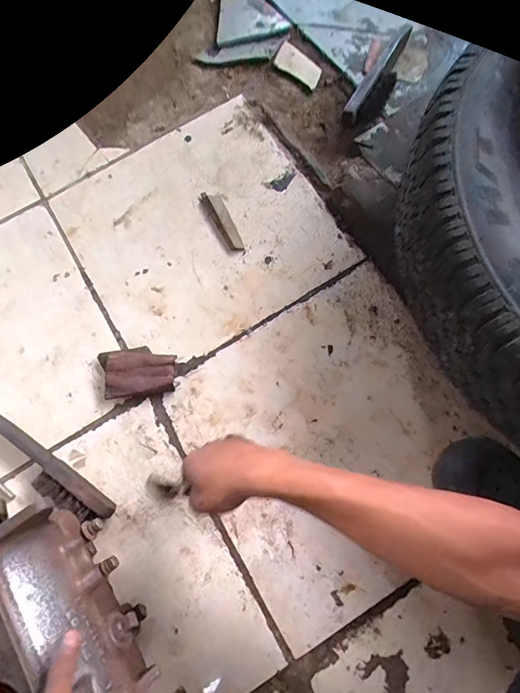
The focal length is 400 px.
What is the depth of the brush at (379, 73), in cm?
69.8
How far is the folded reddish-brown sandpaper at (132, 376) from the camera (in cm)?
60.4
